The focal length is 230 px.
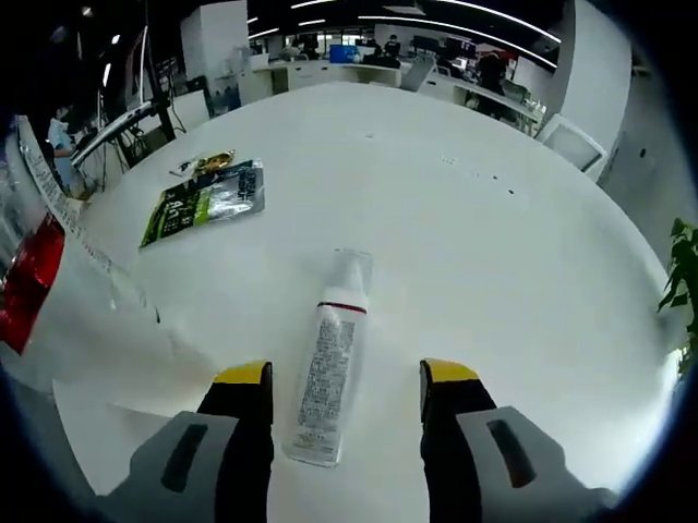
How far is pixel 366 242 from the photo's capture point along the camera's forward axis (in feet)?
0.61

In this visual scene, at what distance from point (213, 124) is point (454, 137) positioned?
1.827 feet

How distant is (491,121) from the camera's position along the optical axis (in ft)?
1.72

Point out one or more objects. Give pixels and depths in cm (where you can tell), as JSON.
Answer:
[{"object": "tall white tube", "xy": [331, 371], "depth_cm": 9.7}, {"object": "packet", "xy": [202, 202], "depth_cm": 21.9}, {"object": "white table", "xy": [491, 251], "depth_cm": 18.2}, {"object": "red band", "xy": [27, 289]}]

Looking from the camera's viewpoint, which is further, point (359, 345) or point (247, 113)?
point (247, 113)

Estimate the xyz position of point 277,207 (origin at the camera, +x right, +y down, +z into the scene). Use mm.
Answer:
(-66, -53, 212)

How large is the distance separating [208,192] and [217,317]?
0.17 metres

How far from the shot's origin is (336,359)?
0.332 ft

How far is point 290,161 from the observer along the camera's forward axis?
27.0 cm

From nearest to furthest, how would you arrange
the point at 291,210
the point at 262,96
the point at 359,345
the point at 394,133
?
the point at 359,345
the point at 291,210
the point at 394,133
the point at 262,96

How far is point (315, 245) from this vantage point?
0.18 meters

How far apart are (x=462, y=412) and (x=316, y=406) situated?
0.06 metres

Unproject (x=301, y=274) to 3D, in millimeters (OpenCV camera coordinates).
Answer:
(-32, 9, 165)

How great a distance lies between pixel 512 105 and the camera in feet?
4.42

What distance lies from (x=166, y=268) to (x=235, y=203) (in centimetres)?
9.8

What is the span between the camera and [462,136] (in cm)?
36.9

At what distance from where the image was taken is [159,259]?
0.17 metres

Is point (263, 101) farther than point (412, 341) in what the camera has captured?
Yes
